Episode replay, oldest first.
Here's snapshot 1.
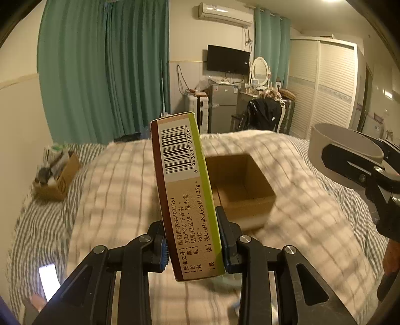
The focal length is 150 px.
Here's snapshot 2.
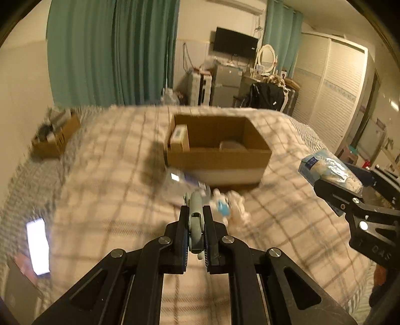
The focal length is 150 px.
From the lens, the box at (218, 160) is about 0.29 metres away.
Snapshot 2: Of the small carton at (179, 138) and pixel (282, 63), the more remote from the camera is pixel (282, 63).
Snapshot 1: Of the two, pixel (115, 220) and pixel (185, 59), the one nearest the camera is pixel (115, 220).
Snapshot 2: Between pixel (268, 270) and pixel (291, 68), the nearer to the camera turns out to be pixel (268, 270).
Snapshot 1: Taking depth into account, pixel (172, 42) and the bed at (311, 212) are 2.51 metres apart.
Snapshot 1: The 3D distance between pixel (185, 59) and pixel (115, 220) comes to 2.37 metres.
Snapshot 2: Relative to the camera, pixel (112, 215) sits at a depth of 0.19 metres.
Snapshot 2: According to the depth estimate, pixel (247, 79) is 2.08 metres from the camera.
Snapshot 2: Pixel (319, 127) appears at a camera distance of 1.97 metres.
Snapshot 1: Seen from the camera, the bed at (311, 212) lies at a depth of 0.27 metres.
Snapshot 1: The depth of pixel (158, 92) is 2.12 metres.
